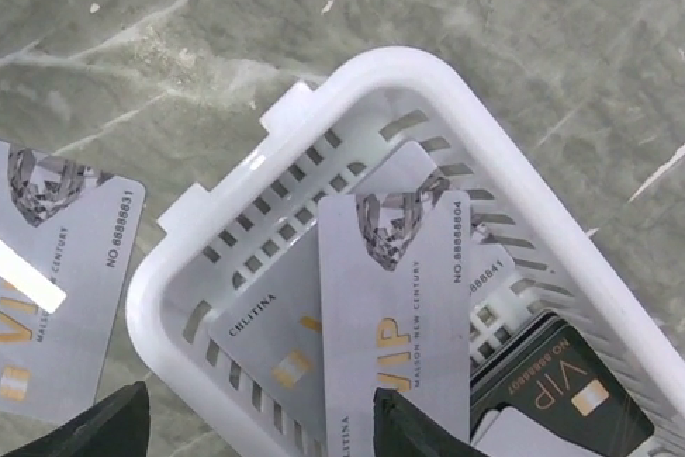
If the picture loses rows of pixels from its bottom, does the grey-white card at (47, 213) outlast the black card at (552, 380)?
Answer:
yes
Asked to hand over the right-hand one of the two as seen in the picture, which would you give, the grey-white card at (47, 213) or the black card at (552, 380)?
Answer:
the black card
The grey-white card at (47, 213) would vanish from the frame earliest under a pan in which direction, right or left?
Answer:
right
Sliding a ruler held flat across the picture from its top edge downward, which of the grey-white card at (47, 213) or the black card at (552, 380) does the ruler reach first?
Answer:
the grey-white card
